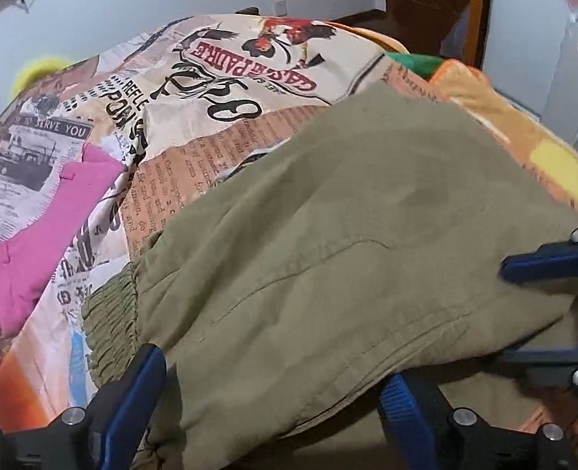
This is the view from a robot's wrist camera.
- Tell me the distance from the viewpoint to the pink garment. [centimetres]
- 33.4 centimetres
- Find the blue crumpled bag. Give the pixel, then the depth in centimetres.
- blue crumpled bag not visible
- Let me check the distance from the spot at [231, 100] to the spot at [88, 178]. [centimetres]
- 20.3 centimetres
- I need to know if the newspaper-print sheet @ [213, 145] is closer than 47 centimetres to the camera.
- yes
